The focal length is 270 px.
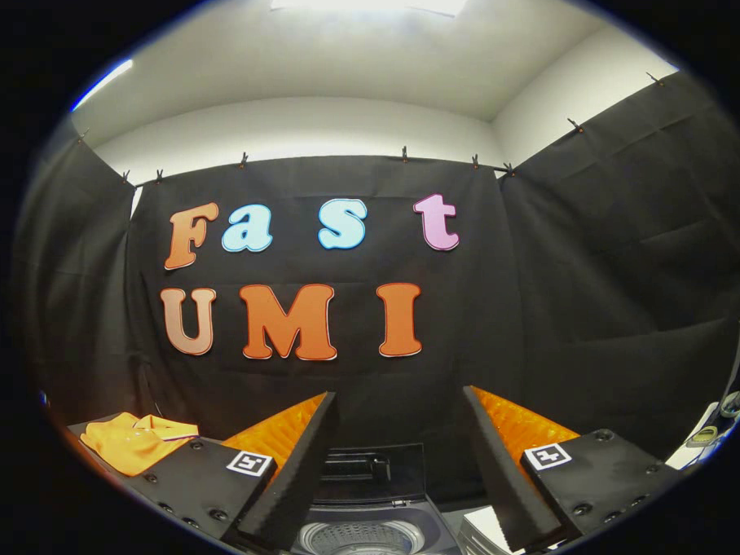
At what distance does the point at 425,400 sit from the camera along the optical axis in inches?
35.38

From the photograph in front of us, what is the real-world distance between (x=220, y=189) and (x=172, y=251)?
16.68 inches

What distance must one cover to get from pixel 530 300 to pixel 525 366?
1.092ft

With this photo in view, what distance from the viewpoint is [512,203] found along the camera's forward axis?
1.205 m

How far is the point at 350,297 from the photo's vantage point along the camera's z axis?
983mm

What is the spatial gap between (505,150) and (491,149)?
0.135 m

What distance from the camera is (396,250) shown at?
41.18 inches

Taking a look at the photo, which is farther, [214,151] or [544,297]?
[214,151]

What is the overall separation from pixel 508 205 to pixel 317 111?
1892mm

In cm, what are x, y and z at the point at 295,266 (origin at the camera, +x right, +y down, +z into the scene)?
(-29.1, -4.9, 101.3)

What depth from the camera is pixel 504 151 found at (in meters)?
2.032

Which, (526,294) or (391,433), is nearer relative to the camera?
(391,433)

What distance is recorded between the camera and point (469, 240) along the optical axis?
1093 mm

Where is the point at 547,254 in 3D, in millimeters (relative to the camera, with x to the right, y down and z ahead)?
(767, -123, 978)

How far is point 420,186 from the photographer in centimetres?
116.6

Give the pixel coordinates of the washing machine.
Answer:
(367,525)

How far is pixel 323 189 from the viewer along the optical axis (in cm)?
113.1
